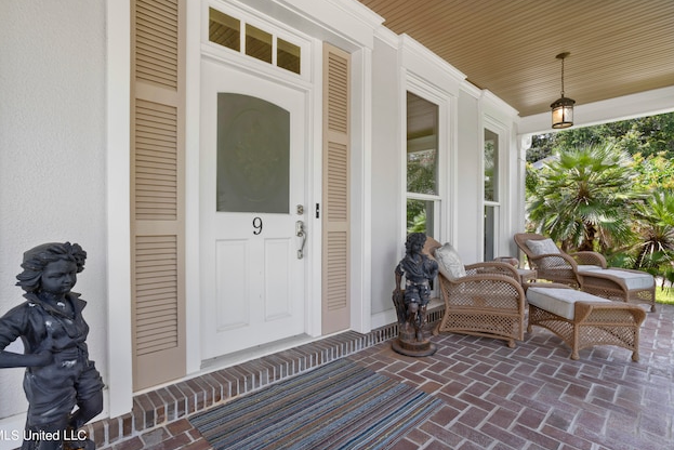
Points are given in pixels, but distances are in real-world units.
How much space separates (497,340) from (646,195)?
4.30 m

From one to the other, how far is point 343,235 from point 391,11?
6.55ft

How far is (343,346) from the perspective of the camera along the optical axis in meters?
2.63

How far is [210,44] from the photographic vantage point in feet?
6.96

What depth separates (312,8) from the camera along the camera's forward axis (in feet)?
7.99

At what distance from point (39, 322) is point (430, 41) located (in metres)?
3.73

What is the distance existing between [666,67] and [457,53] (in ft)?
8.72

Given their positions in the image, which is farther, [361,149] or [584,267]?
[584,267]

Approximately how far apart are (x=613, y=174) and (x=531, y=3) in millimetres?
4071

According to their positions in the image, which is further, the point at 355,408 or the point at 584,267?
the point at 584,267

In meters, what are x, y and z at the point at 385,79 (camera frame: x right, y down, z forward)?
(0.47, -1.41, 3.16)

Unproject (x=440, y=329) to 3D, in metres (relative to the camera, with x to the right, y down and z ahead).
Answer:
(0.99, 0.99, 3.09)

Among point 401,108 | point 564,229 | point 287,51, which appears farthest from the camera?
point 564,229

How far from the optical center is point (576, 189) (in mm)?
5634

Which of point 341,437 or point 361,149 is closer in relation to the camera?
point 341,437

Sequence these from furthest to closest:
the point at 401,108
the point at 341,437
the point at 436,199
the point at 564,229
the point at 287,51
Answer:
the point at 564,229, the point at 436,199, the point at 401,108, the point at 287,51, the point at 341,437

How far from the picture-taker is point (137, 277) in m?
1.80

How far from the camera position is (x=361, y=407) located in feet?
6.34

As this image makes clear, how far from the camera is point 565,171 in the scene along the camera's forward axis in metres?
5.76

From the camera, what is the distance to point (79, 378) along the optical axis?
3.69ft

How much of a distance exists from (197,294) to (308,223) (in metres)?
1.03

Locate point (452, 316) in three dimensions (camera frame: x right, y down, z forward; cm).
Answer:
(110, 87, 309)

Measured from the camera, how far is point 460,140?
420 centimetres
